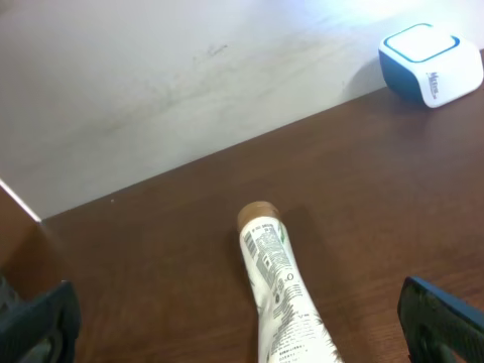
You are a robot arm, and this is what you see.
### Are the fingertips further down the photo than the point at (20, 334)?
no

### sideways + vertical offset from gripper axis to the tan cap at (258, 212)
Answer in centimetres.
1.7 centimetres to the right, 9.9 centimetres down

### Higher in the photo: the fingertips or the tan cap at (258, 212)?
the tan cap at (258, 212)

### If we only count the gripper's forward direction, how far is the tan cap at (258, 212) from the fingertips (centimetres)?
21.1 centimetres

